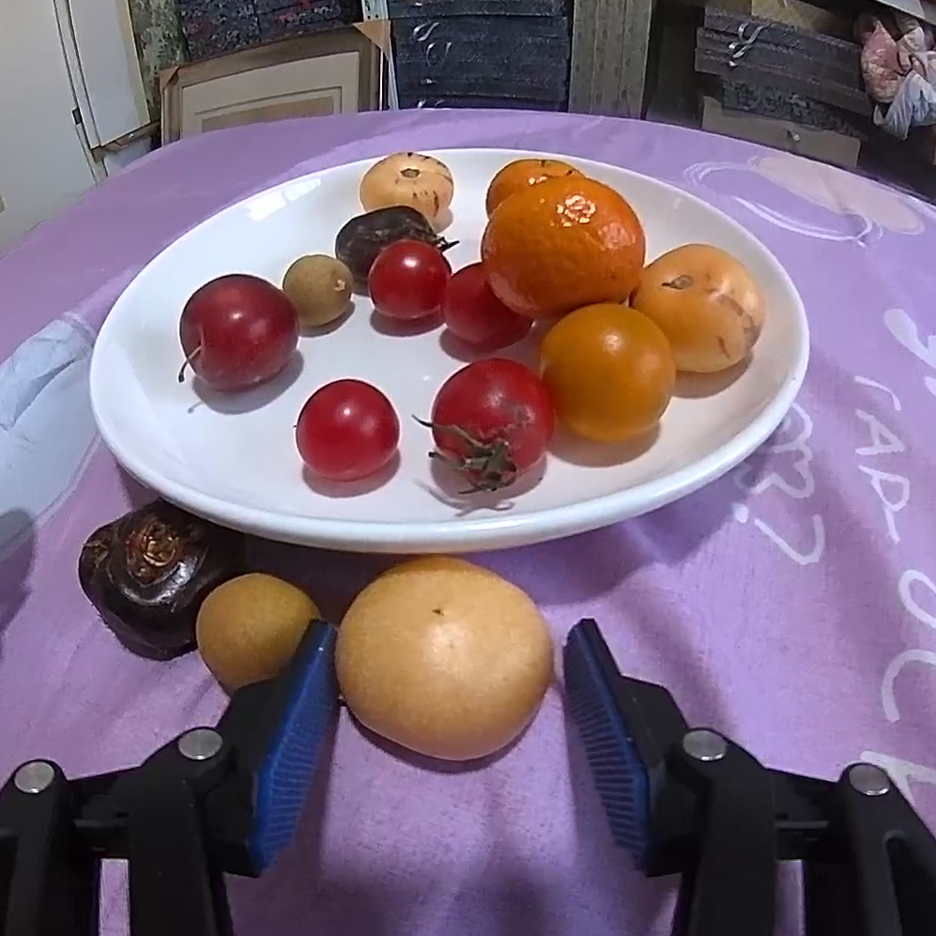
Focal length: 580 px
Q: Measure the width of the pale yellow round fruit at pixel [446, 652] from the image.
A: Approximately 43 mm
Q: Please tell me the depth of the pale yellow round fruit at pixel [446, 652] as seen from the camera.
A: Approximately 106 mm
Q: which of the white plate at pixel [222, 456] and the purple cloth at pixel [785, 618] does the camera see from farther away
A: The white plate
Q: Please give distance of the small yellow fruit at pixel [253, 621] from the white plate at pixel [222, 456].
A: Approximately 70 mm
